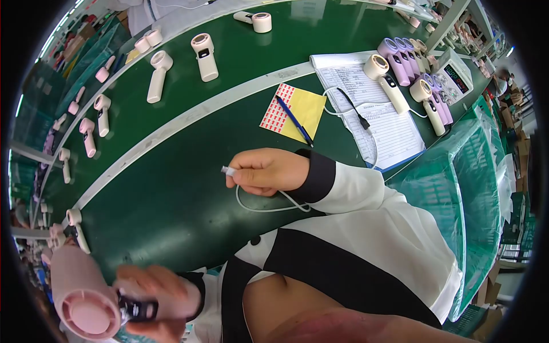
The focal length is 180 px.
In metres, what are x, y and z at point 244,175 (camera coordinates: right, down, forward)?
(-0.035, 0.002, 0.214)

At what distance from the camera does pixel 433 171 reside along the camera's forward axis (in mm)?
326

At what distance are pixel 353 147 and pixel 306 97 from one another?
0.146 meters

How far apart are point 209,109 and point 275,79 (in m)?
0.162

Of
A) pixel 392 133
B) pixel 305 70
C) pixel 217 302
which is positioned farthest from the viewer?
pixel 305 70

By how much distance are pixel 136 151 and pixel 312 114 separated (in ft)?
1.412

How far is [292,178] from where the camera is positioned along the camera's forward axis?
21.5cm

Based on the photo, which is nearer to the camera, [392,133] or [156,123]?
[392,133]

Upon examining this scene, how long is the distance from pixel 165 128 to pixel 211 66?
18.7 cm

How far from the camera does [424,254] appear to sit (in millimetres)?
101

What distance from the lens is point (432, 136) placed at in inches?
13.30

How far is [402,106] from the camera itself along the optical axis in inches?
13.02

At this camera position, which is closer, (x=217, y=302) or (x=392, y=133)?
(x=217, y=302)

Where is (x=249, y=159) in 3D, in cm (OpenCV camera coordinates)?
(-3.1, -1.9, 22.4)

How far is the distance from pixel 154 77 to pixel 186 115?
19.2 centimetres

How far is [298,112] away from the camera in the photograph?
1.141 ft

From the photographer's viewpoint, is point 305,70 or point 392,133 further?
point 305,70

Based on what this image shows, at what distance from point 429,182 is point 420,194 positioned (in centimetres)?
5.5

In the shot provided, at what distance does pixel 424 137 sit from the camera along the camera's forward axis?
333 millimetres

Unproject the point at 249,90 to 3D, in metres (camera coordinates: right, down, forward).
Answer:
(-0.053, -0.187, 0.359)

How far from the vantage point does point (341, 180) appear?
0.242m

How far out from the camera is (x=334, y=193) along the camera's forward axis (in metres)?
0.242

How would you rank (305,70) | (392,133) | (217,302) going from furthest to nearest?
(305,70), (392,133), (217,302)
